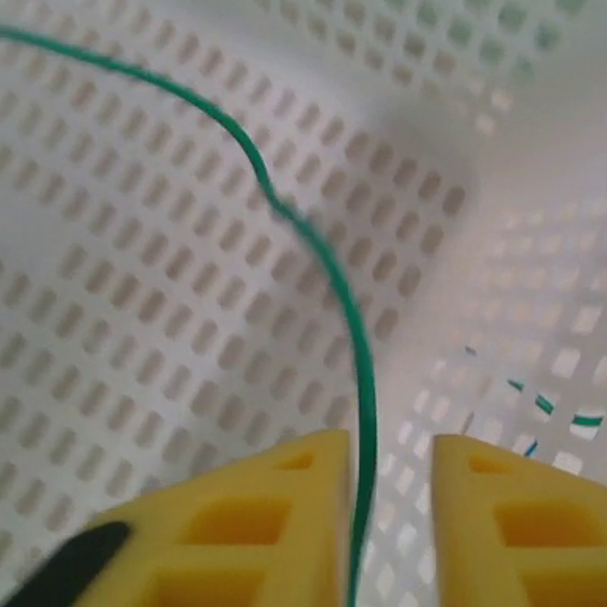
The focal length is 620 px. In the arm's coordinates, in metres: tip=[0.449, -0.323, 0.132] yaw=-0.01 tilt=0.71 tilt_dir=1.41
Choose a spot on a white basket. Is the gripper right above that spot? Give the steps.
White basket: at (540, 82)
Where the gripper would land: (350, 426)
Gap right in the picture ≈ 0.047 m
Gap up in the picture ≈ 0.093 m
Picture right, in the arm's axes = (cos(yaw), sin(yaw)) = (cos(-0.01), sin(-0.01)) = (1.000, -0.010)
Picture up, in the arm's axes = (-sin(yaw), cos(yaw)) = (0.010, 1.000)
Move = gap right · picture right + gap up · picture up = 0.047 · (1.000, -0.010) + 0.093 · (0.010, 1.000) = (0.048, 0.093) m
New position = tip + move = (0.449, -0.323) + (0.048, 0.093) = (0.497, -0.230) m
Length of the move = √(0.048² + 0.093²) = 0.105 m
Lined up (within 0.02 m)? 0.105 ≥ 0.02, so no
